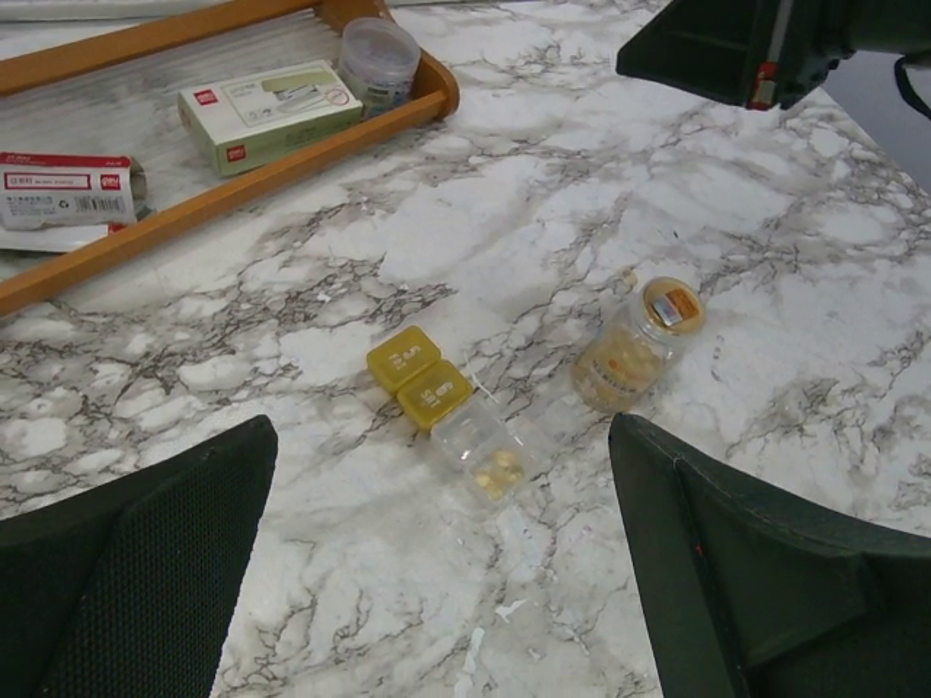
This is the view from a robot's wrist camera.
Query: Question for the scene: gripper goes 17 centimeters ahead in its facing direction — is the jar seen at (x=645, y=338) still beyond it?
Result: No.
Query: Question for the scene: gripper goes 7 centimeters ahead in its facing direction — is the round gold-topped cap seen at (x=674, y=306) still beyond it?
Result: Yes.
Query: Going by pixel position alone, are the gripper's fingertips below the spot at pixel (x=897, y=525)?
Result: No.
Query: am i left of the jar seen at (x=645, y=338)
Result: Yes.
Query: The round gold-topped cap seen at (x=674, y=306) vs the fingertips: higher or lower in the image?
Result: Higher.
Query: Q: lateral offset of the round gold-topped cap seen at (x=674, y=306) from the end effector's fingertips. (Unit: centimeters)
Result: 12.0 right
